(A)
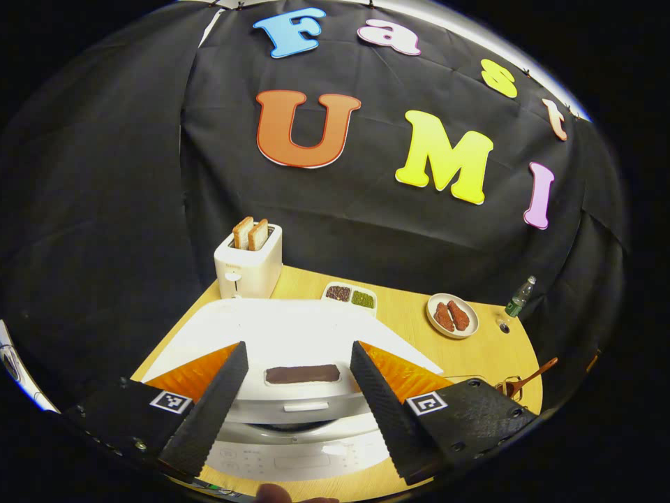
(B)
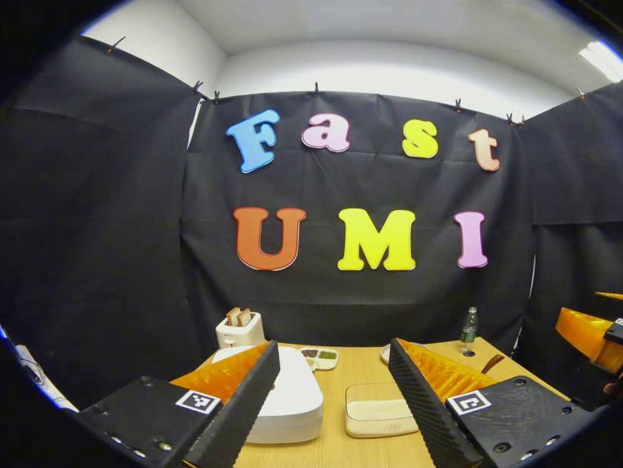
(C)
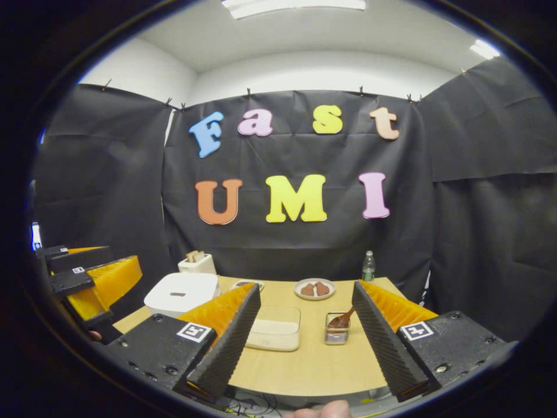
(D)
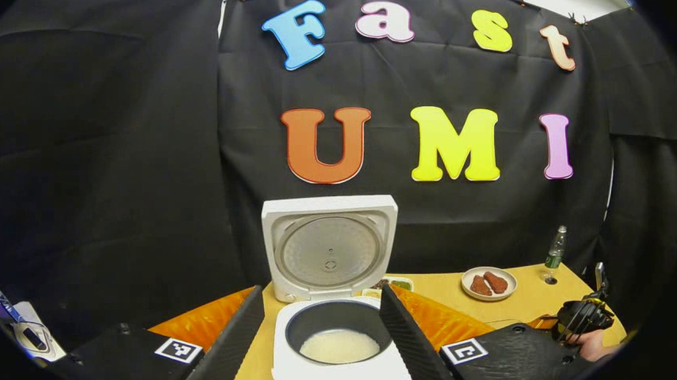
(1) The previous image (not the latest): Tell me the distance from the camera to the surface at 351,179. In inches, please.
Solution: about 42.5in
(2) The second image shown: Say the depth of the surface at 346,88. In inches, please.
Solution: about 40.4in
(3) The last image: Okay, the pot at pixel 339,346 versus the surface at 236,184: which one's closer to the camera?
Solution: the pot at pixel 339,346
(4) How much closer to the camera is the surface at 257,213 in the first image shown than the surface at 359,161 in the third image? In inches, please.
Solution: 16.3in
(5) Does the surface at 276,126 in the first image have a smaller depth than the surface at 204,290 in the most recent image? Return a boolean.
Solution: true
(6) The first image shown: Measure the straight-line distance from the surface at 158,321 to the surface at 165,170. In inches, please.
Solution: about 24.7in
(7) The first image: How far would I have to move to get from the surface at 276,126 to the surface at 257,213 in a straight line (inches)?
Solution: about 12.7in
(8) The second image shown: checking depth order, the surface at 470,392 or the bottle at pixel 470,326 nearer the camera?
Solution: the surface at 470,392
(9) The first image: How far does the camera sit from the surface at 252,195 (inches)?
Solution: about 25.3in
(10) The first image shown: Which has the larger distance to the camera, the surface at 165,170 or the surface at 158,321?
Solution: the surface at 158,321
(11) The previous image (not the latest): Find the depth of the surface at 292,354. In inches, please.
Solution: about 15.3in
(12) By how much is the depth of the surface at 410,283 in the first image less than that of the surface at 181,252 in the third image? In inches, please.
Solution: 12.6in
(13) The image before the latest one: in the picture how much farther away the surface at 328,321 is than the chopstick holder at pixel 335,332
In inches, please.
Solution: about 4.3in
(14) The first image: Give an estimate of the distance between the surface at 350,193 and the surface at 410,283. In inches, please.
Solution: about 16.8in
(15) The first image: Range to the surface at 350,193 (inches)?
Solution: about 25.5in
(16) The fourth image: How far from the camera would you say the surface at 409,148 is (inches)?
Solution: about 32.9in
